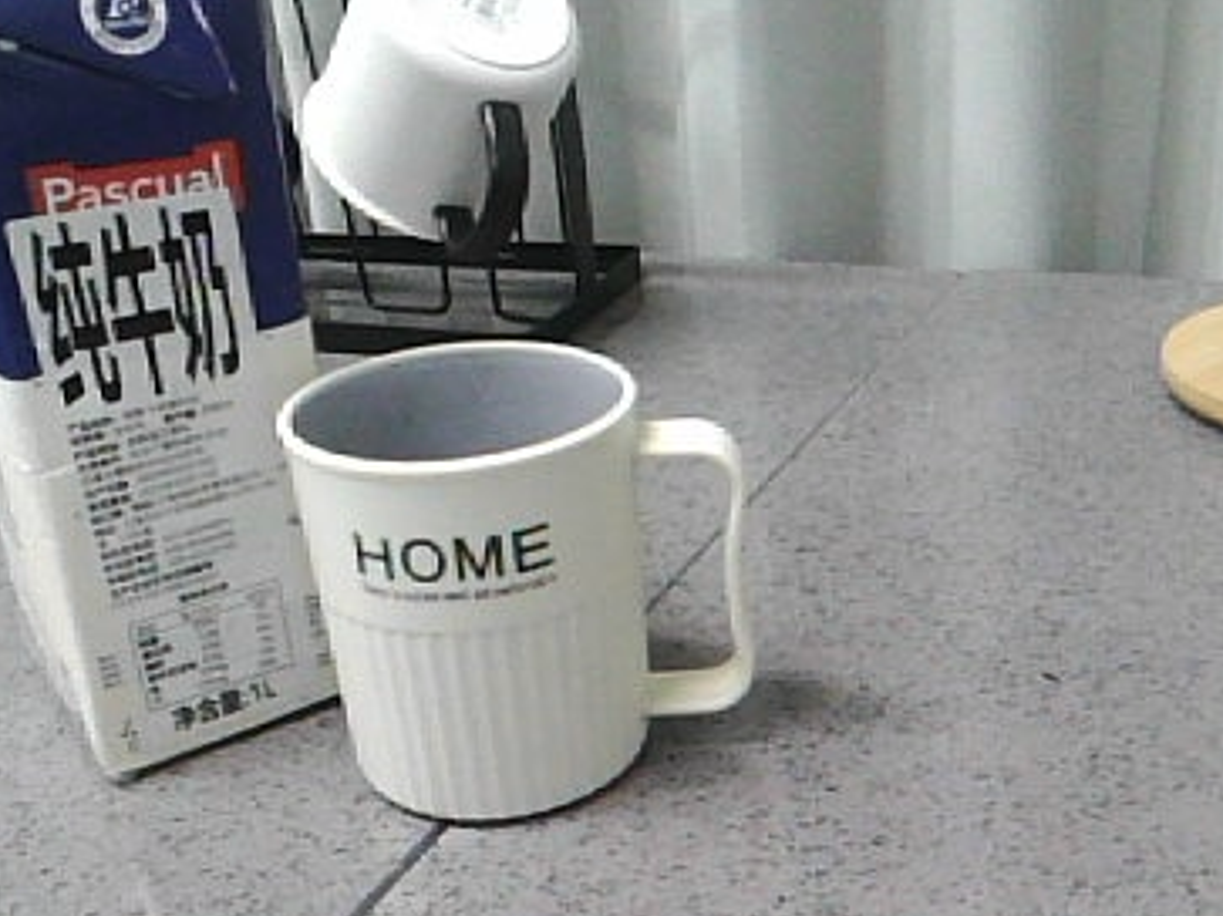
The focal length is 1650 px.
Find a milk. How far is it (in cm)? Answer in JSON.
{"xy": [116, 351], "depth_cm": 38.1}
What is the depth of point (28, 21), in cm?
34.4
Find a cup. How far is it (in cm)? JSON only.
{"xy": [480, 577], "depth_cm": 36.6}
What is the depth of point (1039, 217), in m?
0.757
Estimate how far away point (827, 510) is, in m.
0.549
